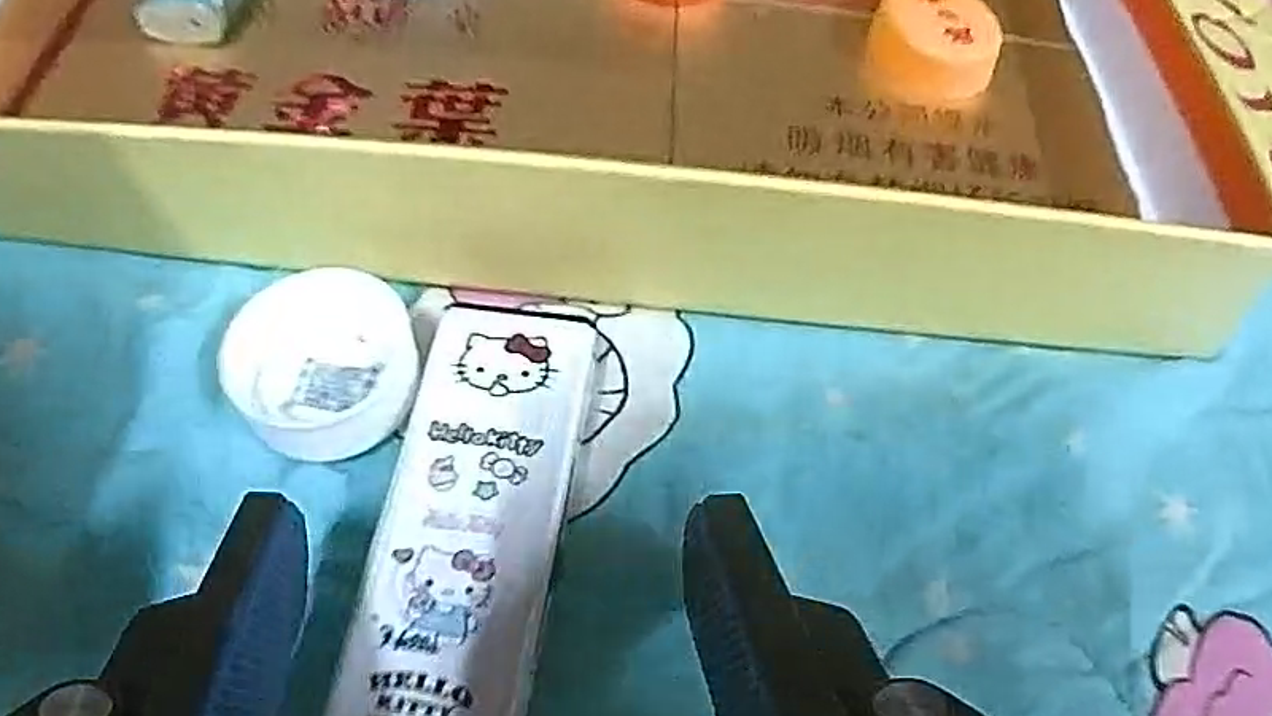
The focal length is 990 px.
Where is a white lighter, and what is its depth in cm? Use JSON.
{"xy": [426, 705], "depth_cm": 11.4}
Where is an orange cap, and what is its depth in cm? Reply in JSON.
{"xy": [930, 45], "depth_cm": 19.4}
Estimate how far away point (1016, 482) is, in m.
0.141
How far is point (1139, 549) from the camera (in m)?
0.131
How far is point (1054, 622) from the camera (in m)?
0.125
